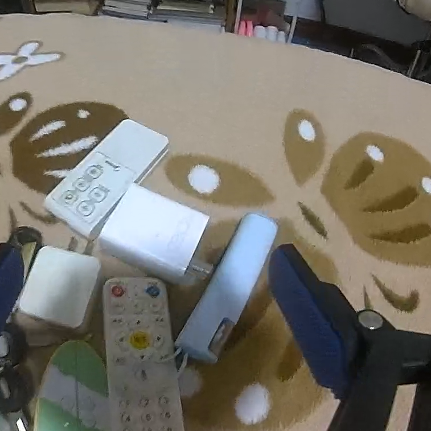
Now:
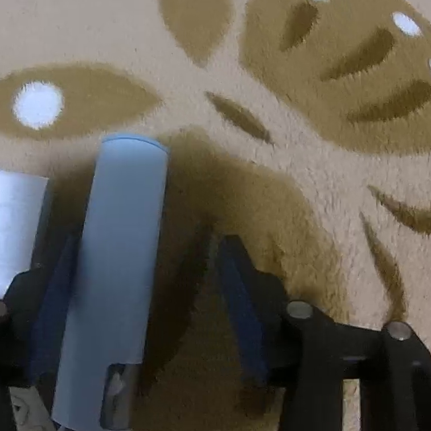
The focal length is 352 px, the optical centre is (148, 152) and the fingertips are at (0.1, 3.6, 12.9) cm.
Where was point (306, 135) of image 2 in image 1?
[345, 239]
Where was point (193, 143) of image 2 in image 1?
[286, 227]
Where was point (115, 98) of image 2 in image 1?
[249, 190]
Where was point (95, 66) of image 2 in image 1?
[241, 168]
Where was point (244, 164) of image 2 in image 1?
[309, 246]
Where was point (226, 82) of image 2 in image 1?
[310, 199]
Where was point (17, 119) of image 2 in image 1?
[190, 183]
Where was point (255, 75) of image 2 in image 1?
[327, 199]
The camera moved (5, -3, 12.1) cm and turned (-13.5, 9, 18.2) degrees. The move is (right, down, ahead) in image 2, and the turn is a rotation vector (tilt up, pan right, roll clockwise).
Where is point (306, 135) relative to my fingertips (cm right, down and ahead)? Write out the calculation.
Match in image 1: (345, 239)
Lens distortion: too large to triangulate
Depth by eye: about 14.9 cm
Right of the camera: about 7.2 cm
Down from the camera: about -0.8 cm
From the fingertips = (right, down, depth) - fingertips = (7.2, -0.8, 14.9) - (0.1, 3.6, 12.9) = (7.1, -4.4, 2.0) cm
Would closing now pinch that exact spot? no
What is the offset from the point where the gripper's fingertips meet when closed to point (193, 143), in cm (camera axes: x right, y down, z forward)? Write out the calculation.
Match in image 1: (286, 227)
Lens distortion: large, but it mostly cancels out here
Without the rotation = (286, 227) rotated by (13.5, -9, -18.2) degrees = (228, 107)
Disparity in y = 107 - 143 = -36 px
Pixels from centre = 107 - 152 = -45 px
Depth = (focal length * move down - pixels from centre * move ahead) / disparity = (352 * (-3) - (-45) * 12.1) / (-36) = (-1056 - (-544.5)) / (-36) = -511.5 / (-36) = 14.2 cm
Right of the camera = (x - centre x) * depth / focal length = (193 - 148) * 14.2 / 352 = 1.8 cm
Down from the camera = (y - centre y) * depth / focal length = (143 - 152) * 14.2 / 352 = -0.4 cm
From the fingertips = (right, down, depth) - fingertips = (1.8, -0.4, 14.2) - (0.1, 3.6, 12.9) = (1.7, -4.0, 1.3) cm
Would closing now pinch that exact spot? no
